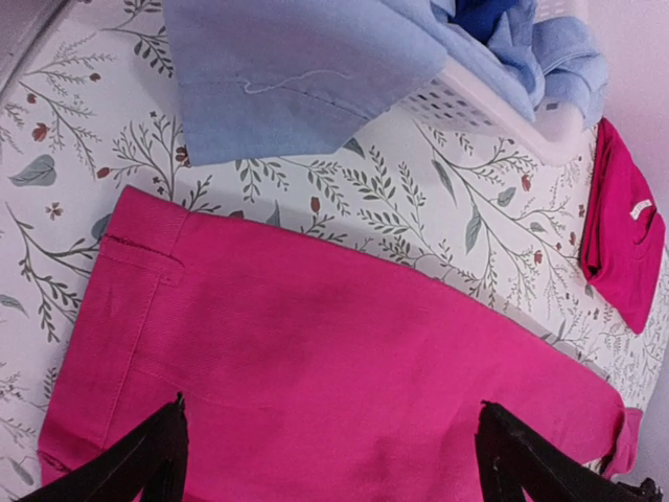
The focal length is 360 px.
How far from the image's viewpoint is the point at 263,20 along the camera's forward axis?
0.378 feet

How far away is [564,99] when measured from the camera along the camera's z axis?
0.176m

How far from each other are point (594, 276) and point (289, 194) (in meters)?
0.342

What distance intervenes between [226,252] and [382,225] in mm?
107

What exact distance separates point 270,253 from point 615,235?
40.8 cm

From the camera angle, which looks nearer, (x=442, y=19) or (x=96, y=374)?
(x=96, y=374)

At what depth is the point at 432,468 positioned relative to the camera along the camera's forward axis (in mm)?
256

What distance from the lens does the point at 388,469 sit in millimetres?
240

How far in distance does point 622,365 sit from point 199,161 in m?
0.651

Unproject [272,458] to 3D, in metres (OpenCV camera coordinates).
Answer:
(-0.039, 0.141, 0.207)

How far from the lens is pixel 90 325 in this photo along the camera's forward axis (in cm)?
16.5

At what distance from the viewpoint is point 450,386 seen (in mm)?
258

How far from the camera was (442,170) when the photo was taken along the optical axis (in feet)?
0.855

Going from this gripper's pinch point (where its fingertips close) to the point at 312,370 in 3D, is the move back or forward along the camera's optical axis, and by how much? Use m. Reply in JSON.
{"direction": "forward", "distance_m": 0.115}

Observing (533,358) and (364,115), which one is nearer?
(364,115)

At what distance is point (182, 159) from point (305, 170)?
76mm

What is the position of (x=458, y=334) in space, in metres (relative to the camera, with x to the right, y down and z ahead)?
(0.096, 0.066, 0.251)

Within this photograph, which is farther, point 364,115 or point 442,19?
point 442,19

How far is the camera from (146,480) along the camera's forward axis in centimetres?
6.9

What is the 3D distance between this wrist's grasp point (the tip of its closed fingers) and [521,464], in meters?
0.053

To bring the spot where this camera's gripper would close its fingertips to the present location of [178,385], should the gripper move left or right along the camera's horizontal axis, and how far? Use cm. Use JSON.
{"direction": "left", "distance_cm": 8.8}

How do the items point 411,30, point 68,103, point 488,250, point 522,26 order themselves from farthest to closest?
point 488,250 > point 522,26 > point 68,103 > point 411,30

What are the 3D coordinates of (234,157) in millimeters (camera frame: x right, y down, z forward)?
(-57, -52, 200)

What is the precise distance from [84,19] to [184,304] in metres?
0.196

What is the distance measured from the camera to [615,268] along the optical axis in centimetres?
33.1

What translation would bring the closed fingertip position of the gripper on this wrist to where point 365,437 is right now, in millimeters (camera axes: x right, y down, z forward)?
(24, 87, 138)

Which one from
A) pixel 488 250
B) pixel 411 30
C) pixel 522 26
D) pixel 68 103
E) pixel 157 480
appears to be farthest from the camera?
pixel 488 250
